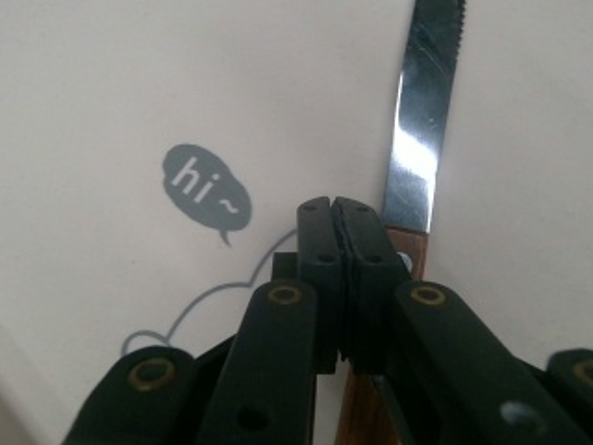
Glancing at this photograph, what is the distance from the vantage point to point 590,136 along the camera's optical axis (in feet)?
0.367

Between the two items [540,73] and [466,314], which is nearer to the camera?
[466,314]

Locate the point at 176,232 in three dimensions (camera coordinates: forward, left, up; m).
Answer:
(0.115, 0.034, -0.003)

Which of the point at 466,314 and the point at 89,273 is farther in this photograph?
the point at 89,273

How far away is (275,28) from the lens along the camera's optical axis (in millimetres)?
124

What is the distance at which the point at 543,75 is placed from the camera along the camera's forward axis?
0.116m

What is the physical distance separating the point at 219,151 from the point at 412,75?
0.061 metres

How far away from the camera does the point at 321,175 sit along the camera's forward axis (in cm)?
11.5

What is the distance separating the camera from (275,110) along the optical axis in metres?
0.120

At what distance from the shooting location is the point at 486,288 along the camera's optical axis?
0.107 metres

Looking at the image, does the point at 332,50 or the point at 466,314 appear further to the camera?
the point at 332,50

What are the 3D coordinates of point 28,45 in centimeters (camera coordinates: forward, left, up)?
(12.8, 8.6, 5.7)

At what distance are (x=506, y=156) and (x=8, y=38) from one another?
0.158 metres

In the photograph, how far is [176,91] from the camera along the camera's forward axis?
12.3 centimetres

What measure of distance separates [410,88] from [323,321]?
0.076 m

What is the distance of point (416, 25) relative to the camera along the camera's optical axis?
121 mm

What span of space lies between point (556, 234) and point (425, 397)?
73mm
